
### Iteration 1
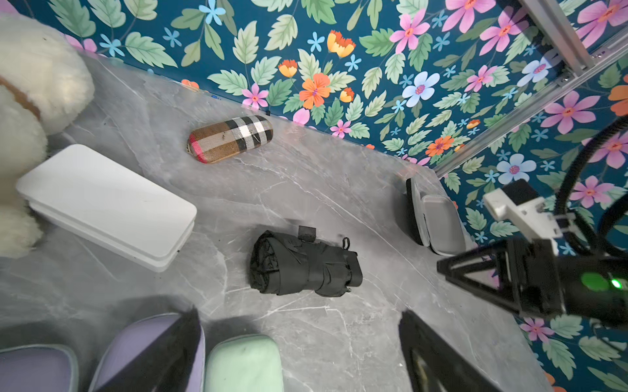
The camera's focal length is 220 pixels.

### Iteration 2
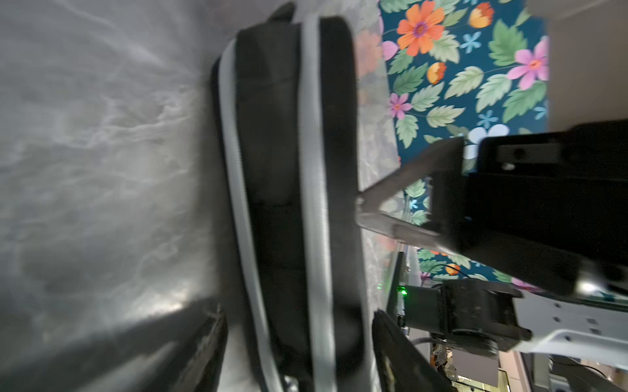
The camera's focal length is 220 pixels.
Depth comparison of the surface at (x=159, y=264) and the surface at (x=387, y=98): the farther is the surface at (x=387, y=98).
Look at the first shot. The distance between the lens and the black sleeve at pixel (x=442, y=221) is 60 centimetres.
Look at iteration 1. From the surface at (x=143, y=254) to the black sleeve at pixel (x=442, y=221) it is 66 centimetres.
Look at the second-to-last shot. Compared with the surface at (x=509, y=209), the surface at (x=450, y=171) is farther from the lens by 58 centimetres.
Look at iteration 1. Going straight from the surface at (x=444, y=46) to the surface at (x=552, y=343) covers 75 centimetres.
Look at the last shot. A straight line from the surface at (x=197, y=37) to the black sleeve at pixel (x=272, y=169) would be 7 centimetres long.
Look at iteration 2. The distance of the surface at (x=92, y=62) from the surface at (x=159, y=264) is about 6 centimetres.
